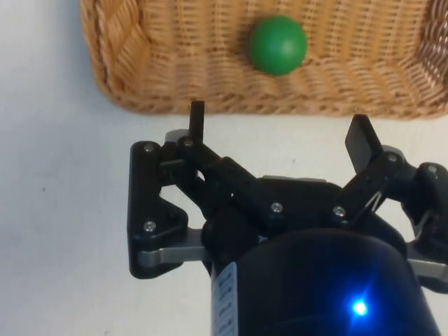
I need the width of the ball near x=277, y=41. In cm, please. Round it. Leave out the unit. 4
